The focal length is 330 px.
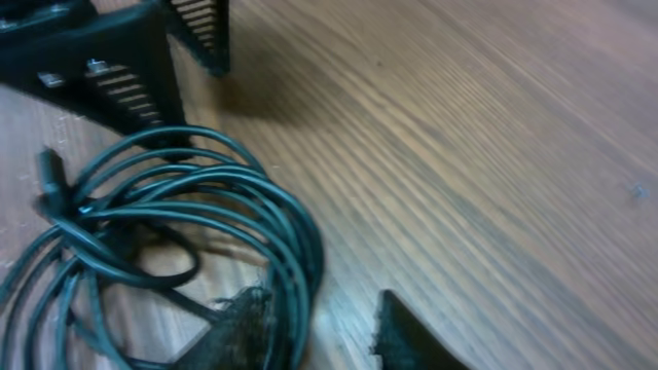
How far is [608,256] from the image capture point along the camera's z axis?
182 millimetres

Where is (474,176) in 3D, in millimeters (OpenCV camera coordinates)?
(92, -4, 205)

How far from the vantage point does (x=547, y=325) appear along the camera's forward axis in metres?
0.163

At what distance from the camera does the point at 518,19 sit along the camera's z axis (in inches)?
11.43

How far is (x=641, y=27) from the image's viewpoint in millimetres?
290

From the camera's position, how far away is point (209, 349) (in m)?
0.060

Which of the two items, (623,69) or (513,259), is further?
(623,69)

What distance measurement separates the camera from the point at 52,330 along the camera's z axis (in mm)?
155

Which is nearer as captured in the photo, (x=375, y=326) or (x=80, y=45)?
(x=80, y=45)

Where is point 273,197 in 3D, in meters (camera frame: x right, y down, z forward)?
(-0.025, 0.007, 0.161)

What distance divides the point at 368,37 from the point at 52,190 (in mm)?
233

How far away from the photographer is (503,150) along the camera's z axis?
0.216 m

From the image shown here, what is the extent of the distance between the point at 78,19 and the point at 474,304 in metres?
0.202

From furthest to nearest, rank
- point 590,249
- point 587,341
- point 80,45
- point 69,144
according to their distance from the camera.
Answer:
point 69,144
point 590,249
point 587,341
point 80,45

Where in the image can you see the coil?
[206, 206]

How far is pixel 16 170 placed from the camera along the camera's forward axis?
0.199 meters

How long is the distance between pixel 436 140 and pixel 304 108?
9.1cm

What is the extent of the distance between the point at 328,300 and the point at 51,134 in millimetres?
204
